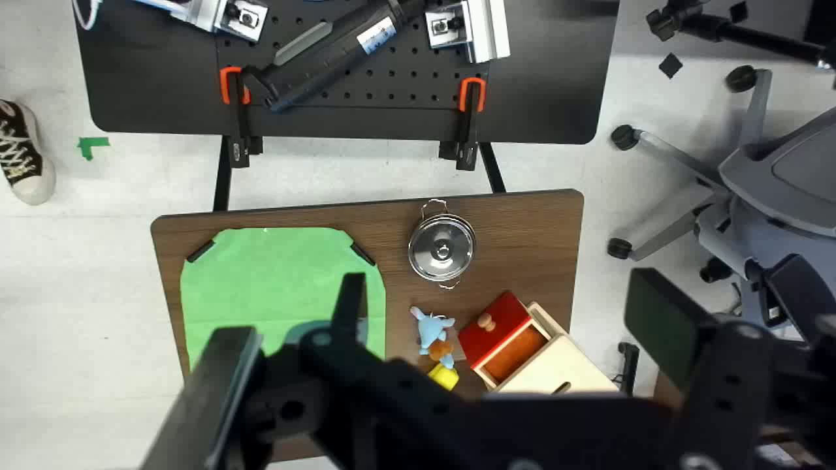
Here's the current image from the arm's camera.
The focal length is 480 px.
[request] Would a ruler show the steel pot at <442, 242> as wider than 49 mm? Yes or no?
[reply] Yes.
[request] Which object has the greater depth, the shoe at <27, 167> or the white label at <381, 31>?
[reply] The shoe is more distant.
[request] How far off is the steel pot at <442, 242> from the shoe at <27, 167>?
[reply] I get 1165 mm.
